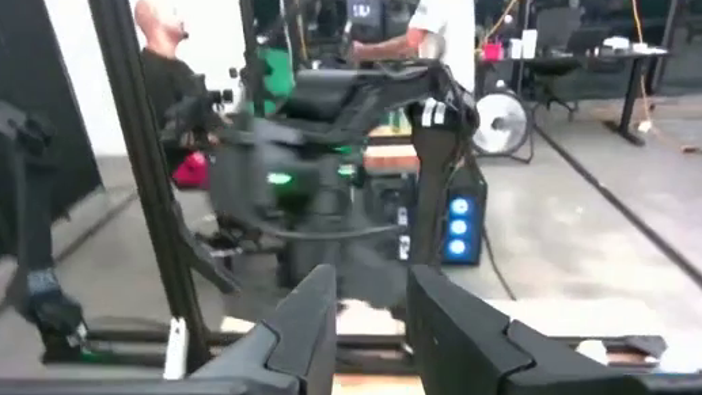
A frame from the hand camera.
Measured point to point, the surface at (x=33, y=316) and the surface at (x=173, y=137) are 3ft apart.
Out of the surface at (x=173, y=137) and the surface at (x=61, y=113), the one further from the camera is the surface at (x=61, y=113).
From the camera's viewpoint, the farther of the surface at (x=527, y=196) and the surface at (x=408, y=50) is the surface at (x=527, y=196).
The surface at (x=568, y=189) appears at a camera distance of 11ft.
